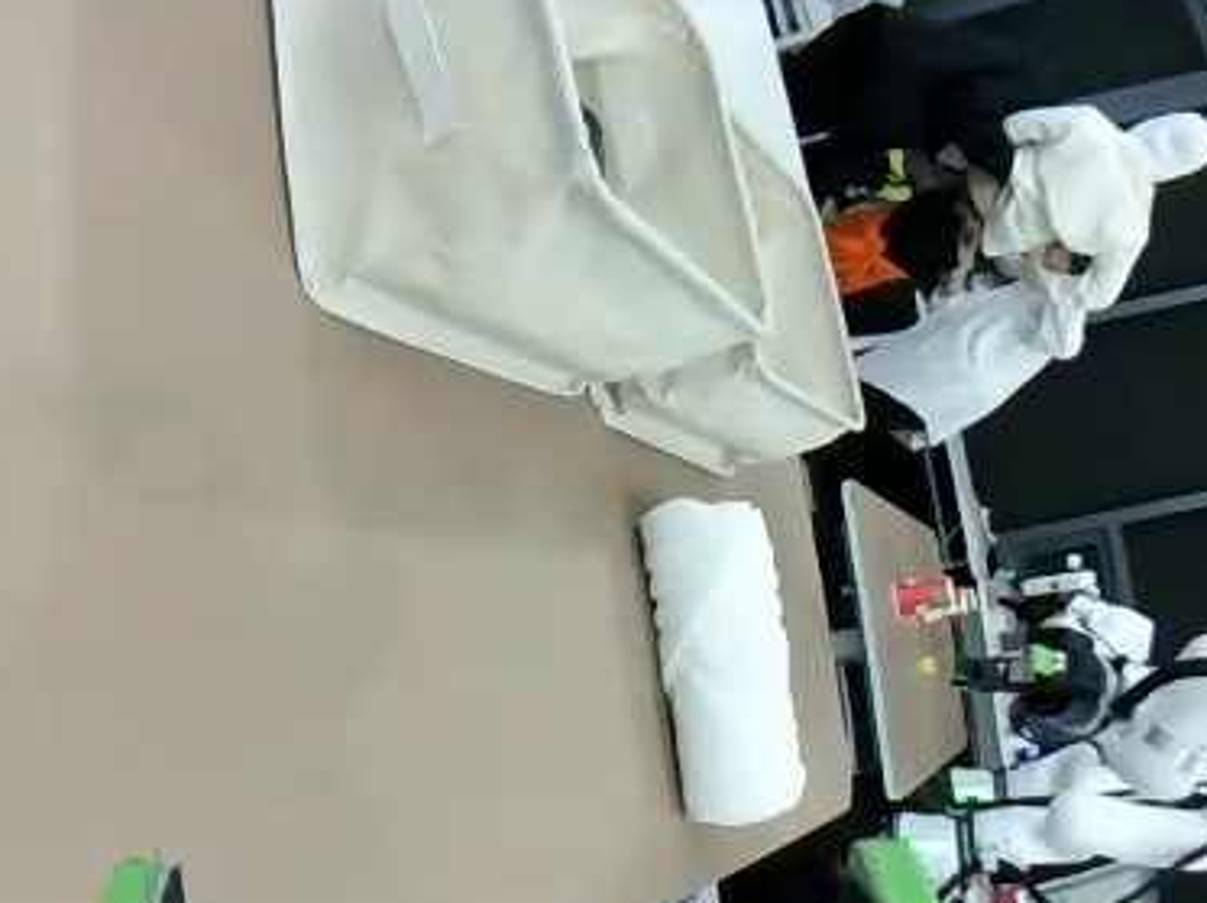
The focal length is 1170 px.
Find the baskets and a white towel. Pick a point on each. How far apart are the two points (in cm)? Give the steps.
Baskets: pixel (474, 121), depth ≈ 45.3 cm
White towel: pixel (719, 658), depth ≈ 73.4 cm
Difference in the image plane ≈ 28.4 cm
Depth difference = 73.4 − 45.3 = 28.1 cm
Total distance = √(difference in the image plane² + depth difference²) = √(28.4² + 28.1²) = 40.0 cm
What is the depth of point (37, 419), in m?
0.35
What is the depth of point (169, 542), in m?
0.39
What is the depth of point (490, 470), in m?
0.61
